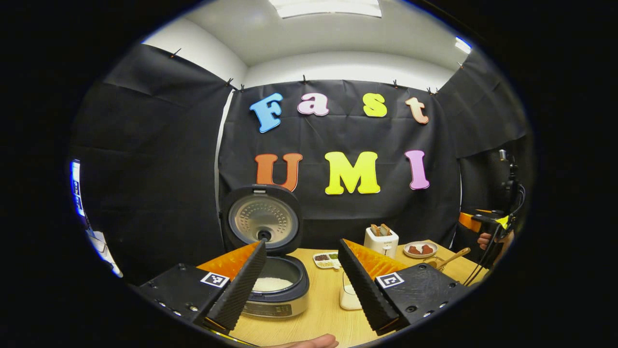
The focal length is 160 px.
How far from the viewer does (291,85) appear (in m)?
1.11

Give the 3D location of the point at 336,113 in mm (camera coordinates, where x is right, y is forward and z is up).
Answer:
(208, 1061, 534)

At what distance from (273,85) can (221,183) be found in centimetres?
101.7

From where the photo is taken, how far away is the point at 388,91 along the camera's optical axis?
1062 mm

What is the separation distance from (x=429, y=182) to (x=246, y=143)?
1.43 meters

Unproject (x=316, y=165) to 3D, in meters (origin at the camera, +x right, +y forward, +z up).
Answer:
(0.049, 1.022, 0.079)

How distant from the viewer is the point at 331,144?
104.1cm

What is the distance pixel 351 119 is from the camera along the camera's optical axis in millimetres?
1042

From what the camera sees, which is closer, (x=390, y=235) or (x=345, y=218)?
(x=390, y=235)

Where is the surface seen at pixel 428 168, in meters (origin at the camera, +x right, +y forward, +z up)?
(0.923, 0.931, 0.067)

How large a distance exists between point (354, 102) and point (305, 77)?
1.761 feet

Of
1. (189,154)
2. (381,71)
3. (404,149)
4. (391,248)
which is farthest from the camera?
(381,71)

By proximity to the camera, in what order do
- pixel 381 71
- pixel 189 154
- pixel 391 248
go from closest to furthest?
1. pixel 391 248
2. pixel 189 154
3. pixel 381 71

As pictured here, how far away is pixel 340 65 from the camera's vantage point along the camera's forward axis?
1167mm

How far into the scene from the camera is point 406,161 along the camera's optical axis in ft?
3.17

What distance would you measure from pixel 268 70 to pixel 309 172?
1.44 m

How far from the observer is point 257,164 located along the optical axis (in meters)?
1.03

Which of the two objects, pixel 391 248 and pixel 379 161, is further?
pixel 379 161

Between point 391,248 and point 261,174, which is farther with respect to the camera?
point 261,174

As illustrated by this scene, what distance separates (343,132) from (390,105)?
564mm

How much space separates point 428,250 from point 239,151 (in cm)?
138.7

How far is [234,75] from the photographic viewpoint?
129.3 centimetres

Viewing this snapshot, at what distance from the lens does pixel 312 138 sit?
1.05 m
